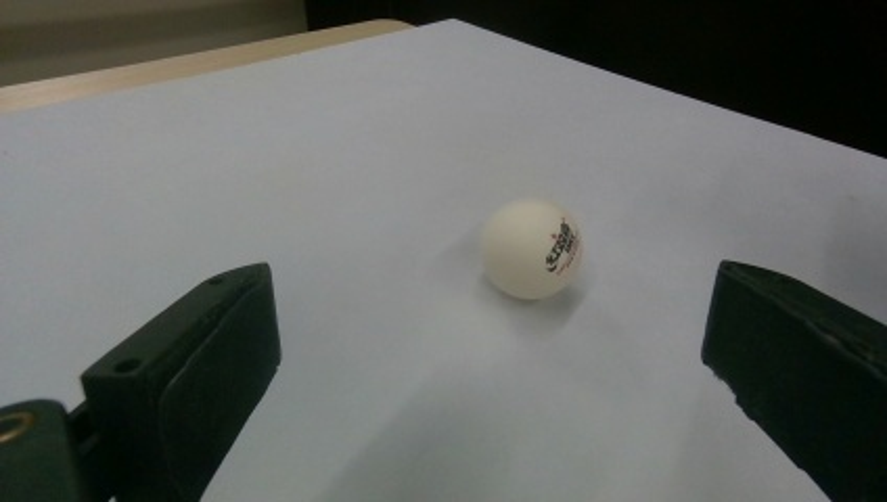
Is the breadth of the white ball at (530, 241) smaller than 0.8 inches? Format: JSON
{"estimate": false}

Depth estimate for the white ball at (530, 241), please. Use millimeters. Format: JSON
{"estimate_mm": 163}

